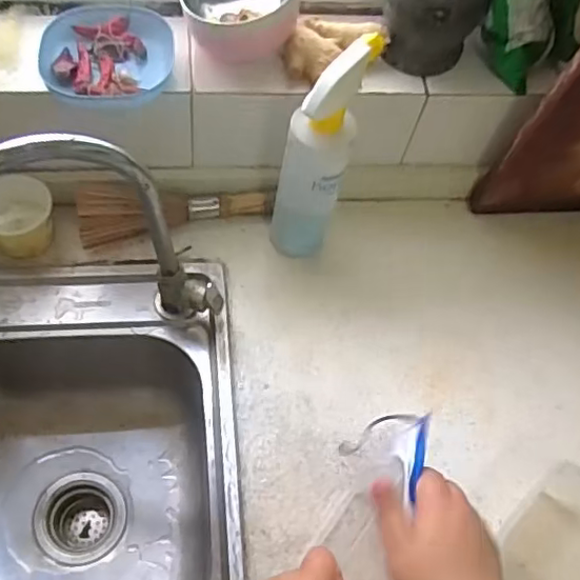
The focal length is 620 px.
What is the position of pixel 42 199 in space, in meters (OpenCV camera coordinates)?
(-0.276, -0.100, 0.680)

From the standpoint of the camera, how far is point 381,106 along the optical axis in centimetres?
74.6

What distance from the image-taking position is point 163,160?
71.9 cm

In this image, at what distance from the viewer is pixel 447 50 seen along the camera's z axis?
27.48 inches

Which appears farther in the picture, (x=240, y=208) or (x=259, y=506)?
(x=240, y=208)

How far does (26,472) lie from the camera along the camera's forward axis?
0.735 meters

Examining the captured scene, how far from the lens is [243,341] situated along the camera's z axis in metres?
0.677

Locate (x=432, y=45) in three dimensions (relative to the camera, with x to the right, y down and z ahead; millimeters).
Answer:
(146, -252, 688)

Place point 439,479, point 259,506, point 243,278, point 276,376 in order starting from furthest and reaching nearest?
point 243,278 → point 276,376 → point 259,506 → point 439,479

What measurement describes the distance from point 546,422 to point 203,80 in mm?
513

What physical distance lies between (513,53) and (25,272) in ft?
1.922

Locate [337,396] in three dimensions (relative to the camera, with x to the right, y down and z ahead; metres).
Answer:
(0.050, 0.114, 0.656)

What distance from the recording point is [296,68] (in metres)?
0.673

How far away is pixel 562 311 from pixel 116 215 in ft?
1.754

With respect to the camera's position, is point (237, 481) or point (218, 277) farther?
point (218, 277)

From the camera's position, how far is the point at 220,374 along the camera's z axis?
647 millimetres

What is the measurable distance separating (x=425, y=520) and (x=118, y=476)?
0.434 metres

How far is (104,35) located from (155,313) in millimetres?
295

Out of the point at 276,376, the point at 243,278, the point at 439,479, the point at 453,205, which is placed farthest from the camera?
the point at 453,205

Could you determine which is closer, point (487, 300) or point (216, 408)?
point (216, 408)

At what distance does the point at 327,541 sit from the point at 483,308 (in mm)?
342

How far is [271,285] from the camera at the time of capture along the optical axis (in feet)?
2.390

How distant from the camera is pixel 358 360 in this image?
0.686 m
